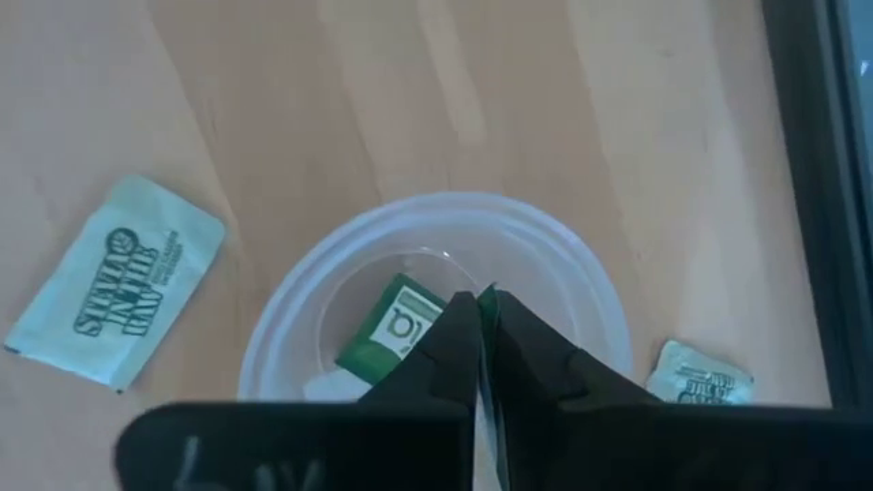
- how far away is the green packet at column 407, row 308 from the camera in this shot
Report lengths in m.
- Roughly 0.146 meters
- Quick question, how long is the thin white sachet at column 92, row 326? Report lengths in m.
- Roughly 0.062 meters
